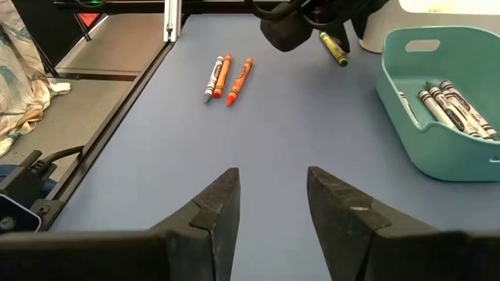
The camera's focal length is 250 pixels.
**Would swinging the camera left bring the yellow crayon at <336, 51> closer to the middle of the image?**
no

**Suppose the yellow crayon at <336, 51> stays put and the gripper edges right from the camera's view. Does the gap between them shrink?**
yes

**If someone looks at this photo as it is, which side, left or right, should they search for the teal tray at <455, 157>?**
right

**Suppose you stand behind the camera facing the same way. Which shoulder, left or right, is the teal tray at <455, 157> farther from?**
left

